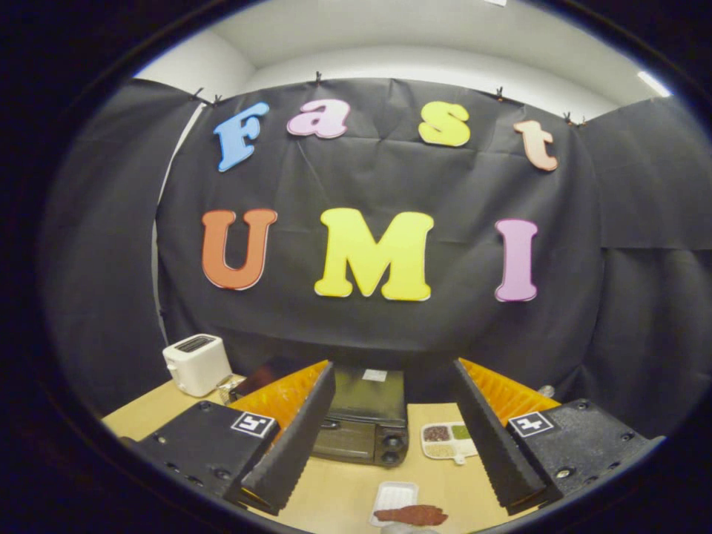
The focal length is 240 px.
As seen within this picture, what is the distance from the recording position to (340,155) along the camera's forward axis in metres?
0.740

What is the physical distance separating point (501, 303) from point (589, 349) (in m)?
0.534

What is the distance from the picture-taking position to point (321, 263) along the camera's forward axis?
754mm

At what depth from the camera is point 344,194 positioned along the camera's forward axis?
0.748m

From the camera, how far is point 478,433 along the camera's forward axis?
2.76 inches

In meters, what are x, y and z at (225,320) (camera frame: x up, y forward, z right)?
(-0.219, 0.765, -0.490)

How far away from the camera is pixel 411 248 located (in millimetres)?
717

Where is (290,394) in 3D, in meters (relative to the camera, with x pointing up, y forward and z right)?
(-0.072, 0.101, -0.036)

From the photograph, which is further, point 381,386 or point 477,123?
point 477,123

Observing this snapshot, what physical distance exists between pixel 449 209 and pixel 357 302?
446mm

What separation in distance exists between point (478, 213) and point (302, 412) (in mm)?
769

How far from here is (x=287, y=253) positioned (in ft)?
2.507

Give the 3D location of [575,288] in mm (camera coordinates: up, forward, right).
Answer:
(-87, 584, 784)

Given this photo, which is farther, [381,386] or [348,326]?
[348,326]

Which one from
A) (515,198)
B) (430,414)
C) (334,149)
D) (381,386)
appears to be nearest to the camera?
(381,386)

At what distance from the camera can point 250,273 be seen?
77.2cm

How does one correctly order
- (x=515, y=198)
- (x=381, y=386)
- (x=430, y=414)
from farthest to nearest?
(x=515, y=198)
(x=430, y=414)
(x=381, y=386)

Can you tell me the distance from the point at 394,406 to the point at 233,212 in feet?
2.777

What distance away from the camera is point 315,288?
754 millimetres

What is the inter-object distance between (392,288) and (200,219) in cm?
80.3

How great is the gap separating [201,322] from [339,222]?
695 millimetres

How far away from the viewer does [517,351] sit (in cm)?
62.5
